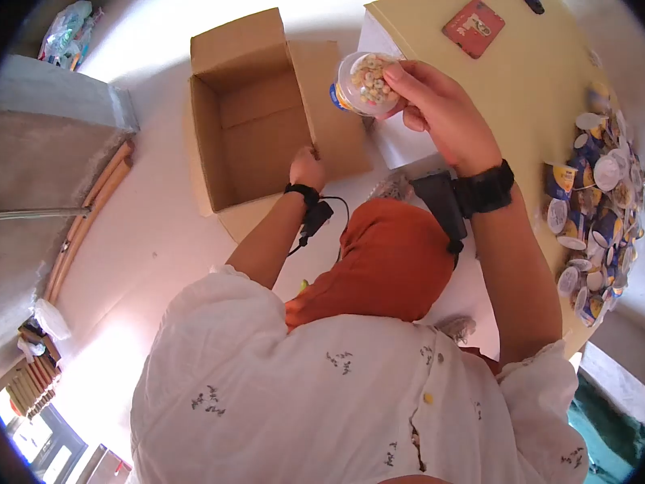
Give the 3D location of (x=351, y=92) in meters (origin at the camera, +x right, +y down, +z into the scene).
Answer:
(0.026, -0.140, 0.202)

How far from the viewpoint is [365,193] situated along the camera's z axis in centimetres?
72.7

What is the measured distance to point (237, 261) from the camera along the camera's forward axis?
1.087 ft

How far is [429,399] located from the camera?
0.606 feet

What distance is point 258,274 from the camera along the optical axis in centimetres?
32.8

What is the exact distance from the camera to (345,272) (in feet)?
0.962

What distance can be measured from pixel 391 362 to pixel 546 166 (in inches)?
16.50

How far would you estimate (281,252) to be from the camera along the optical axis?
386 mm

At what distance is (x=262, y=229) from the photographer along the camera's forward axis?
385 mm

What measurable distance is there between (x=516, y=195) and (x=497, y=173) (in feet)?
0.119

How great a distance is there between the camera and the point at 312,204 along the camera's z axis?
0.432 m

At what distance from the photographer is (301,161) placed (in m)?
0.468

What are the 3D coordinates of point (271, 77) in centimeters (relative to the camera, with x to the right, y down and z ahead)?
(-12.1, -37.1, 46.4)

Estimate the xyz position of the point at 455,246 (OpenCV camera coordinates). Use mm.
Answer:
(145, 6, 245)

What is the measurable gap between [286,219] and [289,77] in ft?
1.153
